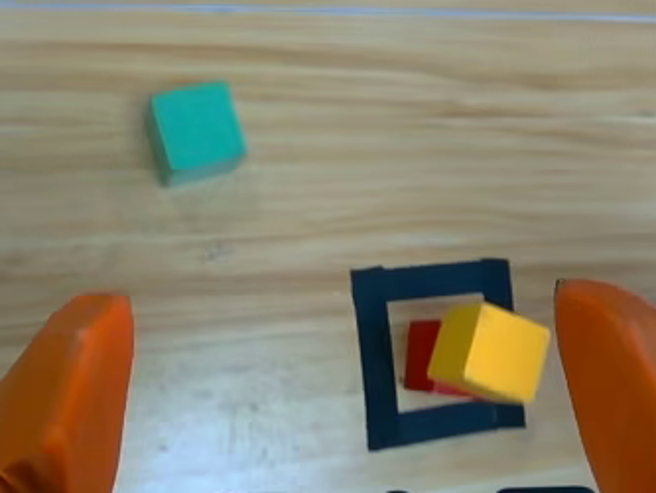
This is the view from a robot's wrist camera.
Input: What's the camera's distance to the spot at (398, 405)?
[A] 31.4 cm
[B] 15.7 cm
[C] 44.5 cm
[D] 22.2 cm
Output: [C] 44.5 cm
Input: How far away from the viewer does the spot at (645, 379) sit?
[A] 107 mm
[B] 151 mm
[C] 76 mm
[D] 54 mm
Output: [A] 107 mm
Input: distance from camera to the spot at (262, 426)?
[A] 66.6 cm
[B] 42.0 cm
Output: [B] 42.0 cm
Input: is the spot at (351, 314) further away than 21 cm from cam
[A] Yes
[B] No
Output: [A] Yes
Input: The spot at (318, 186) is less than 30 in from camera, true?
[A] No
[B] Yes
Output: [B] Yes
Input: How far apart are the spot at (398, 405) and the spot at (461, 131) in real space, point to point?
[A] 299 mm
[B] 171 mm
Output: [B] 171 mm
